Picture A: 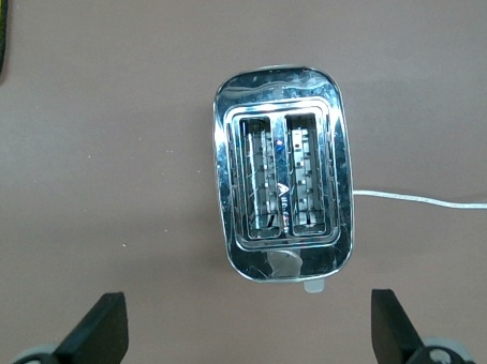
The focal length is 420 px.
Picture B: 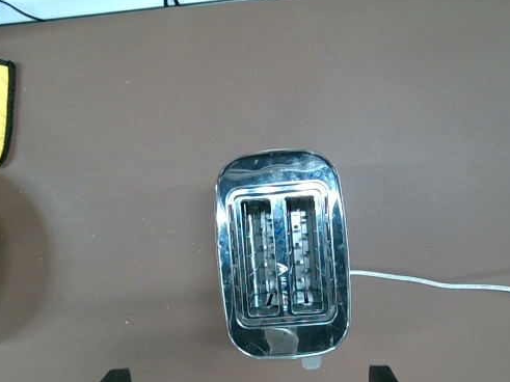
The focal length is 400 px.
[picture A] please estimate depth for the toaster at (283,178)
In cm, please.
47.4 cm
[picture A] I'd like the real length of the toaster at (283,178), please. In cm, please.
24.8 cm
